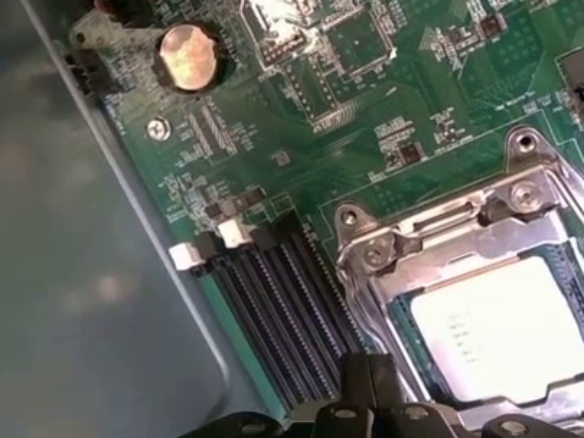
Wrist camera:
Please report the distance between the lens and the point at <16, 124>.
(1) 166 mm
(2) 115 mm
1

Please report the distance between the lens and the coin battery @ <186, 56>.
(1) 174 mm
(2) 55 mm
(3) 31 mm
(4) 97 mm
1

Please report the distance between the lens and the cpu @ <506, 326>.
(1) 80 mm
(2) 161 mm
2

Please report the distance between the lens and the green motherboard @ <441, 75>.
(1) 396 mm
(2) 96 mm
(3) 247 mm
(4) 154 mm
4

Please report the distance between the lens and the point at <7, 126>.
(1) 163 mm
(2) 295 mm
1

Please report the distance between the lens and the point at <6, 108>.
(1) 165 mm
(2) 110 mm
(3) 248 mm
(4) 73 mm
1

